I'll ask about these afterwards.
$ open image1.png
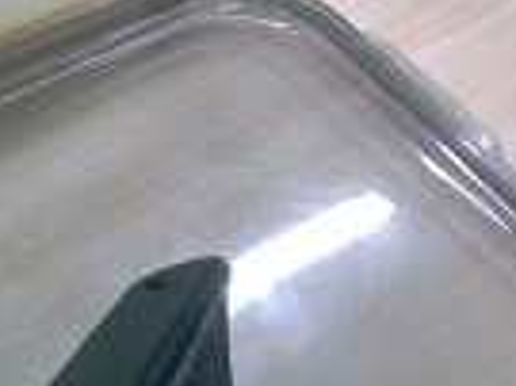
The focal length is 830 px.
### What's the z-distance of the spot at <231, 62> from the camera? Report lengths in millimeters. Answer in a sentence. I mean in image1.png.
The camera is 190 mm from the spot at <231, 62>.

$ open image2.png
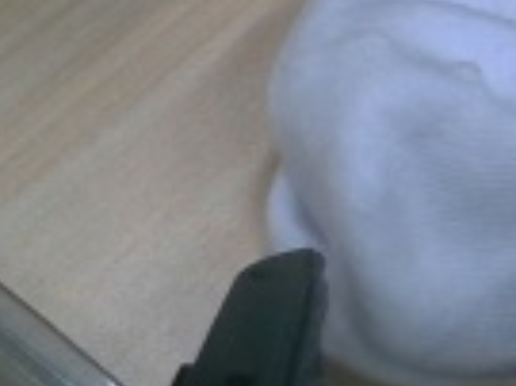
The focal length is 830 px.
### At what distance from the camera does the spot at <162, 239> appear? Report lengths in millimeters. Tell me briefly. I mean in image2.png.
Roughly 123 mm.

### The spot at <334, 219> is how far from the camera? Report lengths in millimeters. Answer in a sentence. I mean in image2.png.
It's about 97 mm away.

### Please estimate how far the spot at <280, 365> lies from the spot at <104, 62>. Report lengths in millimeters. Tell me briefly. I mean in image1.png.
Approximately 77 mm.

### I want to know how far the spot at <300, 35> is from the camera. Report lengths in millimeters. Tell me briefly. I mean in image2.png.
Estimated at 115 mm.

